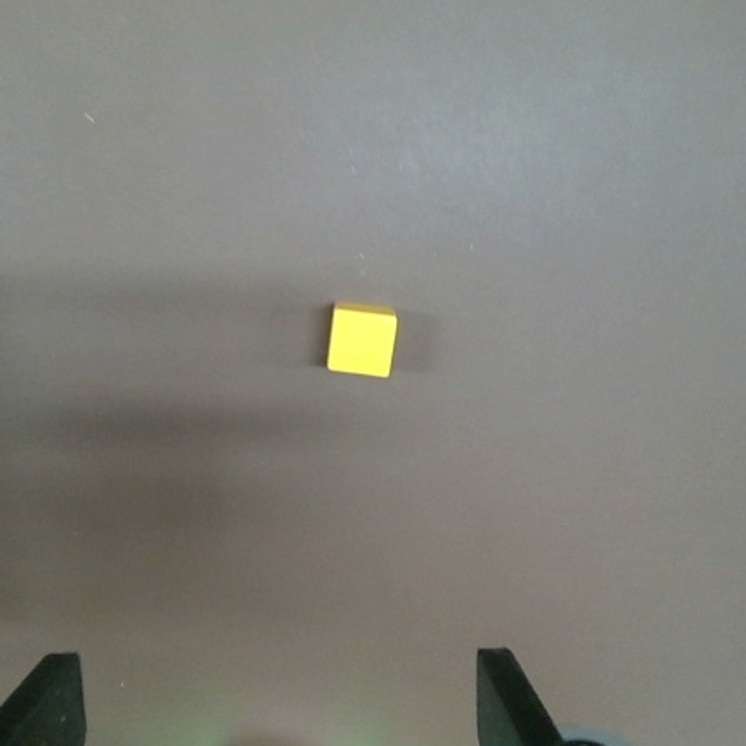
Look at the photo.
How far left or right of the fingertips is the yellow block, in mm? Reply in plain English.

Close to 46 millimetres right.

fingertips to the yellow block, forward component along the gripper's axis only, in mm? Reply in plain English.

381 millimetres or so.

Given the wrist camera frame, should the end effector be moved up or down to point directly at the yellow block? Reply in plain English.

Up, in the camera frame.

